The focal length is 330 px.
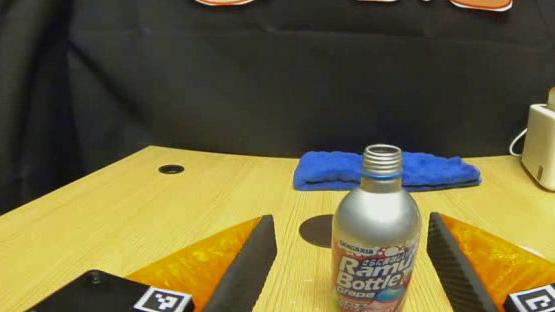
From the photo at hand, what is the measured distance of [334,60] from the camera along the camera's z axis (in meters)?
0.614

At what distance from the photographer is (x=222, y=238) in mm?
144

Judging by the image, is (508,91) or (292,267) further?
(508,91)

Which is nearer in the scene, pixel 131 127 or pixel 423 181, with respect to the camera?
pixel 423 181

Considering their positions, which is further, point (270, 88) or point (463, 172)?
point (270, 88)

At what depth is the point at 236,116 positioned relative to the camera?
0.716m

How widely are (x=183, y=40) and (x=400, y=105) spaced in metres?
0.515

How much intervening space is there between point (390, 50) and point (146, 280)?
623mm

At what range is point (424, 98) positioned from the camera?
2.008 ft

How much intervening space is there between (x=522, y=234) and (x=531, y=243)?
29 millimetres

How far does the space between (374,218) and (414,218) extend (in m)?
0.027

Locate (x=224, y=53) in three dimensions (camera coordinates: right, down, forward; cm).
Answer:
(-12.3, -24.7, 66.2)

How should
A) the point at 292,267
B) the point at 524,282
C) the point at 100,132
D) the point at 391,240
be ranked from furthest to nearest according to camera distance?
the point at 100,132, the point at 292,267, the point at 391,240, the point at 524,282

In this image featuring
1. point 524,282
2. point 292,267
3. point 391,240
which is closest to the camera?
point 524,282

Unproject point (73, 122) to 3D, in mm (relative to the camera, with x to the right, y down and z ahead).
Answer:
(-570, -62, 755)

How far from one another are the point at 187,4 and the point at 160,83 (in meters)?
0.220

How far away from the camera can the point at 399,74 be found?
60.0 centimetres

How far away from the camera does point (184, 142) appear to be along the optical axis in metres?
0.774

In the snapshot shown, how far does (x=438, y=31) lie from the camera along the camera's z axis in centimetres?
53.9

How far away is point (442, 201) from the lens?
0.479 metres

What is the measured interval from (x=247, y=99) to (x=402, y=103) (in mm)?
337

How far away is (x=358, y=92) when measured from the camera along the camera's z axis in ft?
2.076

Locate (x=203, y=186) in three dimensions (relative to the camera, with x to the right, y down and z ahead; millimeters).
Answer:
(-136, 67, 576)
